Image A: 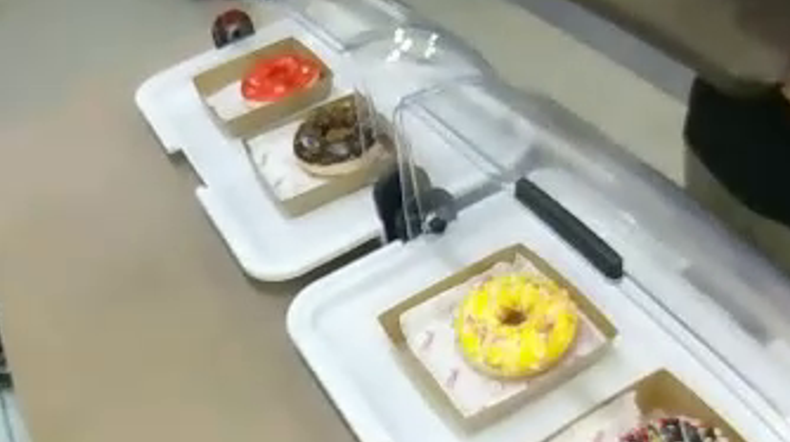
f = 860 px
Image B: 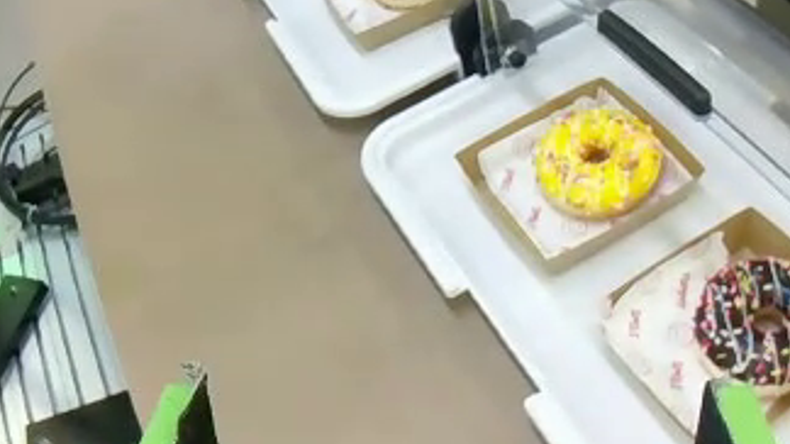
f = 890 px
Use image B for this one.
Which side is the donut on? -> right
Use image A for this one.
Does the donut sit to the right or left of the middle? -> right
